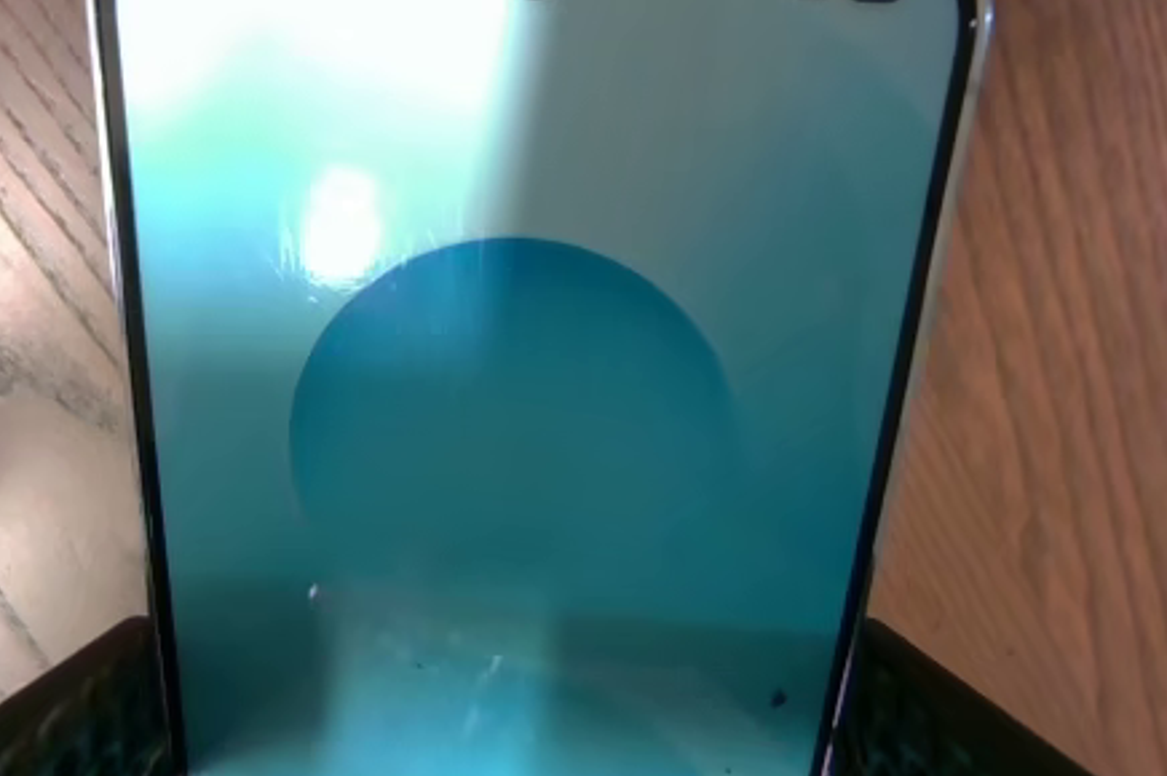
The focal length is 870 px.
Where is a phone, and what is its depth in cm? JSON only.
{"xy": [531, 137], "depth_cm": 7.0}
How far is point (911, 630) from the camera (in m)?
0.297
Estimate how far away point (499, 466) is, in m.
0.078
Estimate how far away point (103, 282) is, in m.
0.207
